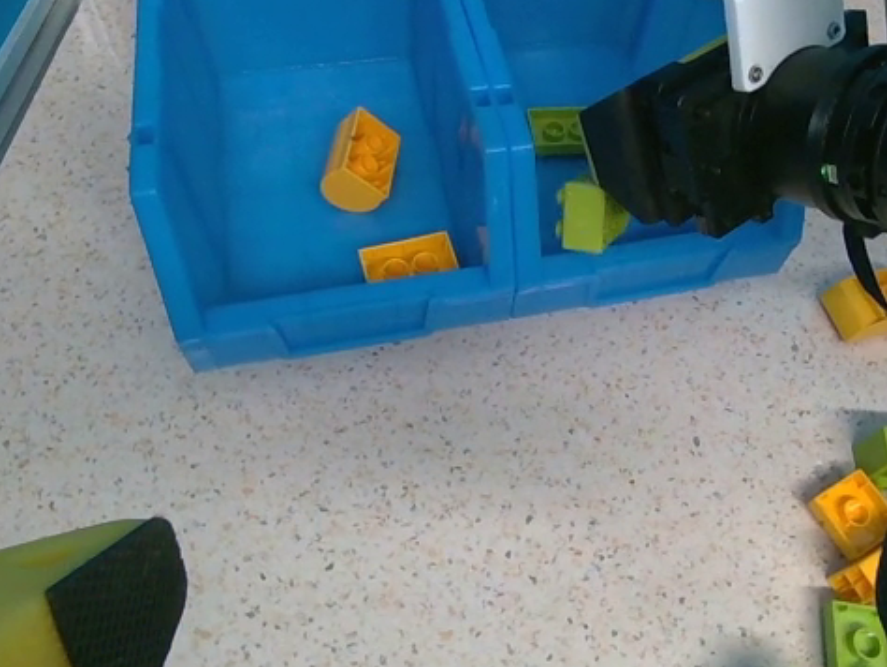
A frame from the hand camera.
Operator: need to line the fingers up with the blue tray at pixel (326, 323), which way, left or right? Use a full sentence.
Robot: The side of the gripper that the blue tray at pixel (326, 323) is on is the left.
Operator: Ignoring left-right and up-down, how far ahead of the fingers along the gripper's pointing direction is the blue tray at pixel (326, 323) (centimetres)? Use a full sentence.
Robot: Looking down the gripper's axis, the fingertips are behind the blue tray at pixel (326, 323) by 22.1 centimetres.
